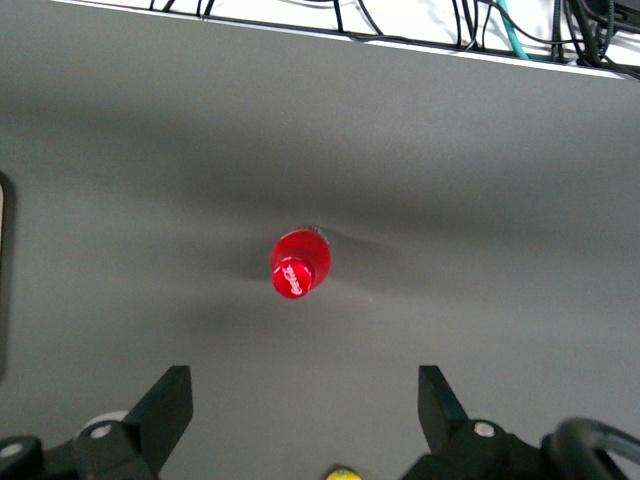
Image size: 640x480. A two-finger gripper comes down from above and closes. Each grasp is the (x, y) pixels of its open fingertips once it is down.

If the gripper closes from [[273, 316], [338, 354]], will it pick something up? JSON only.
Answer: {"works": false, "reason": "misses"}

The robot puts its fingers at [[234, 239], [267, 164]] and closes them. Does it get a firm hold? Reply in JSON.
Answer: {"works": false, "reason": "misses"}

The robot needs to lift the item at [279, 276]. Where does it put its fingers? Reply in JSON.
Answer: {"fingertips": [[269, 247], [329, 279]]}

